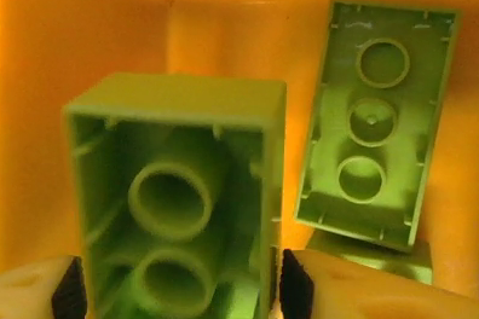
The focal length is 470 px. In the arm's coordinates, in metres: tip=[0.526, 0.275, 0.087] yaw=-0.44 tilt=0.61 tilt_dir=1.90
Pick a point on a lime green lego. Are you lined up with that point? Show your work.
Lime green lego: pixel (179, 204)
Where the gripper would land if lowered vertically: (182, 274)
Error right in the image ≈ 0.004 m
Error up in the image ≈ 0.016 m
Image right, in the arm's axes = (cos(yaw), sin(yaw)) = (cos(-0.44), sin(-0.44)) = (0.905, -0.426)
Image up, in the arm's axes = (-sin(yaw), cos(yaw)) = (0.426, 0.905)
Move = error right · image right + error up · image up = 0.004 · (0.905, -0.426) + 0.016 · (0.426, 0.905) = (0.010, 0.013) m
Goal = tip + move = (0.526, 0.275) + (0.010, 0.013) = (0.536, 0.288) m
Distance to move = √(0.010² + 0.013²) = 0.016 m
Lined up (within 0.02 m)? 0.016 < 0.02, so yes
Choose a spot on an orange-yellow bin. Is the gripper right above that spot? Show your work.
Orange-yellow bin: pixel (52, 35)
Where the gripper would land if lowered vertically: (182, 274)
Error right in the image ≈ -0.032 m
Error up in the image ≈ 0.050 m
Image right, in the arm's axes = (cos(yaw), sin(yaw)) = (cos(-0.44), sin(-0.44)) = (0.905, -0.426)
Image up, in the arm's axes = (-sin(yaw), cos(yaw)) = (0.426, 0.905)
Move = error right · image right + error up · image up = -0.032 · (0.905, -0.426) + 0.050 · (0.426, 0.905) = (-0.008, 0.059) m
Goal = tip + move = (0.526, 0.275) + (-0.008, 0.059) = (0.518, 0.334) m
Distance to move = √((-0.008)² + 0.059²) = 0.060 m
Lined up (within 0.02 m)? 0.060 ≥ 0.02, so no
